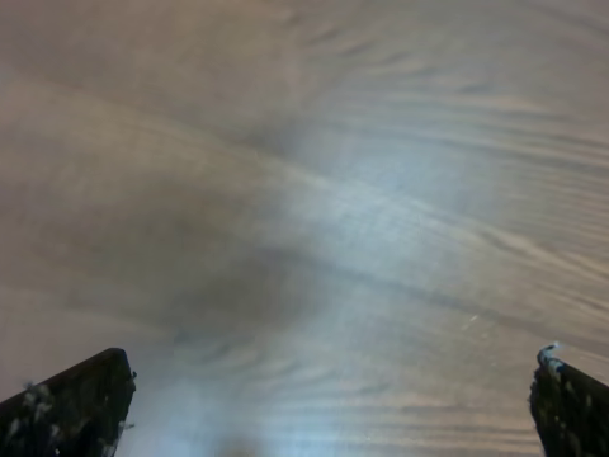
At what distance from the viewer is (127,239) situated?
34.7cm

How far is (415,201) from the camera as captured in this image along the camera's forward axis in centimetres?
35.7

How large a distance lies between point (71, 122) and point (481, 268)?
0.37 metres

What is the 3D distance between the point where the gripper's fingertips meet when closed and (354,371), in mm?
283

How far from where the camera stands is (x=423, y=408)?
363 millimetres

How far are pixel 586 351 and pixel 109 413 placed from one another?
16.71 inches

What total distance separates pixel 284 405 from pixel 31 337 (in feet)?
0.70

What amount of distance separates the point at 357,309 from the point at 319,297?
0.115 ft

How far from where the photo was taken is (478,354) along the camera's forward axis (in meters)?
0.36

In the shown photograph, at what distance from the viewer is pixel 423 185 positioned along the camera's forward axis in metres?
0.36

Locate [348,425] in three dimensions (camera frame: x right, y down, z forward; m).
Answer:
(0.039, 0.175, 0.361)

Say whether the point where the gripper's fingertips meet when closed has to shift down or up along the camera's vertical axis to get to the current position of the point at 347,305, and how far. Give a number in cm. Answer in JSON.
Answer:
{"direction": "down", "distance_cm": 3.3}

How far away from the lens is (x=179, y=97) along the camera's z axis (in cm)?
34.6

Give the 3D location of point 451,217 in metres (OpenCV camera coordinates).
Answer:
(0.131, -0.010, 0.359)

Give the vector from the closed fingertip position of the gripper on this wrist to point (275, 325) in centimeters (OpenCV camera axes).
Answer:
(-3.0, 4.9, 26.0)

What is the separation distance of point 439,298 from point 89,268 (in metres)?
0.30

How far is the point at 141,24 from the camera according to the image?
34.4 centimetres

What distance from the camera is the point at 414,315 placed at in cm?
36.0

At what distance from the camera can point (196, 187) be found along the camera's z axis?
34.9 centimetres

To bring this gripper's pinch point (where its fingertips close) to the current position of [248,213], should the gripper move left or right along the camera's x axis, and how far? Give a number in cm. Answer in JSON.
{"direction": "left", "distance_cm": 5.3}

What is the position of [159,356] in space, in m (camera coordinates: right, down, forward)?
(-0.120, 0.106, 0.351)

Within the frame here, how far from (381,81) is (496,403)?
31.0 centimetres
